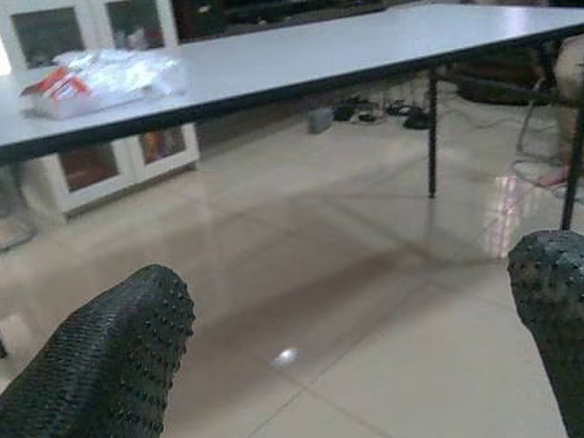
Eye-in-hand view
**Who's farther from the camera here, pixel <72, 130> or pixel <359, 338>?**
pixel <359, 338>

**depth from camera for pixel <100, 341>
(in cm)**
around 7.0 cm

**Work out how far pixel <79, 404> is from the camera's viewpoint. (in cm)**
around 6.3 cm

